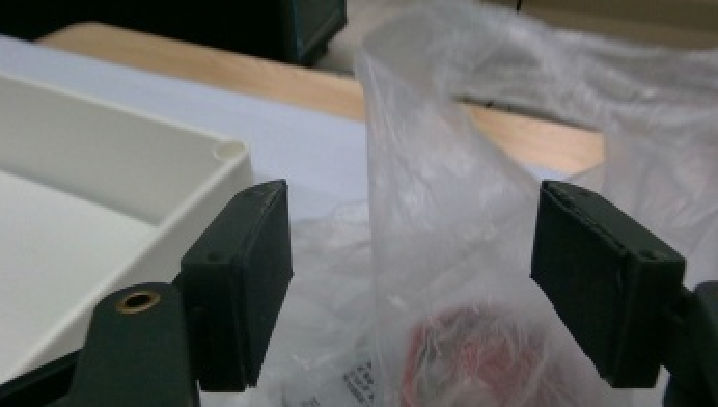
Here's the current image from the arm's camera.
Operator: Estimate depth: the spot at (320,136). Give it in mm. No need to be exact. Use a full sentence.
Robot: The depth at the spot at (320,136) is 391 millimeters.
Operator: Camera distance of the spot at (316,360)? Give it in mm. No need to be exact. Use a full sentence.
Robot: Relative to the camera, the spot at (316,360) sits at a depth of 227 millimeters.
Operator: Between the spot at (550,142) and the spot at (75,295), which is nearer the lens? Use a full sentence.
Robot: Of the spot at (75,295) and the spot at (550,142), the lower depth value goes to the spot at (75,295).
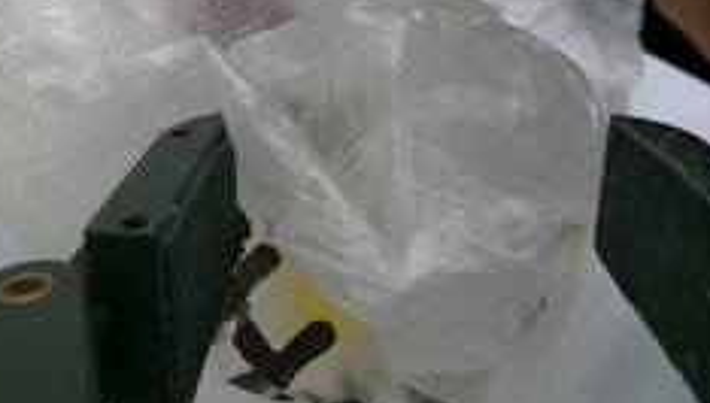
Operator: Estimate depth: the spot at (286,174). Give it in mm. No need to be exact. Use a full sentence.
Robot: The depth at the spot at (286,174) is 96 millimeters.
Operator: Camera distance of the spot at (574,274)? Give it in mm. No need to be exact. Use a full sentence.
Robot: Relative to the camera, the spot at (574,274) sits at a depth of 245 millimeters.
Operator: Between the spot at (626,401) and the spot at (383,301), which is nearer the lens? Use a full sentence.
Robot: Of the spot at (383,301) and the spot at (626,401), the lower depth value goes to the spot at (383,301).
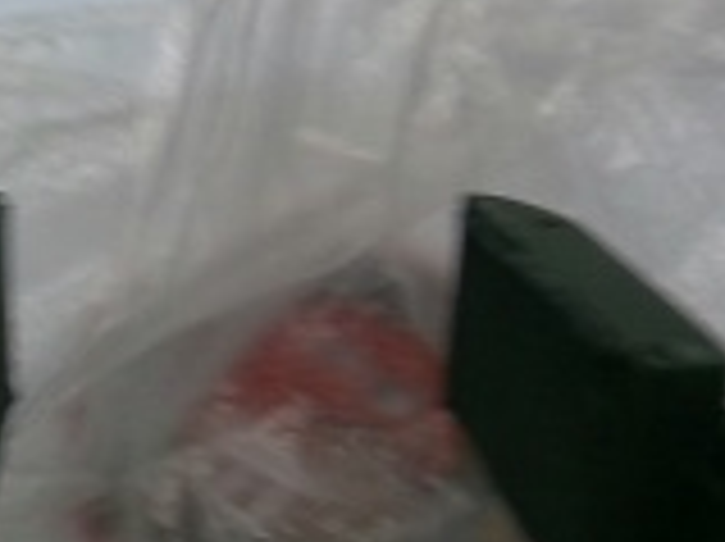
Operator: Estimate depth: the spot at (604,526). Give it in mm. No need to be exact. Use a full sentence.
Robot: The depth at the spot at (604,526) is 81 millimeters.
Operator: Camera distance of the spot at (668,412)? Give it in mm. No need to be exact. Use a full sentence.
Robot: Relative to the camera, the spot at (668,412) sits at a depth of 77 millimeters.
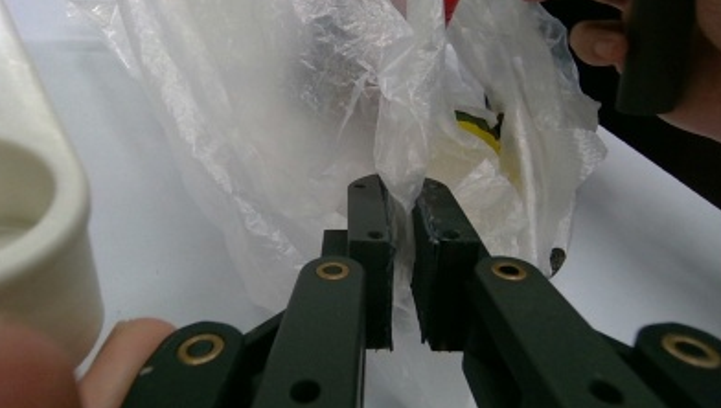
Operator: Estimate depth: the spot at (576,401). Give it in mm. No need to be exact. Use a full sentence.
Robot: The depth at the spot at (576,401) is 48 millimeters.
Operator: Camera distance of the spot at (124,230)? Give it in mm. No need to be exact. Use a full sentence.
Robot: Relative to the camera, the spot at (124,230) sits at a depth of 128 millimeters.
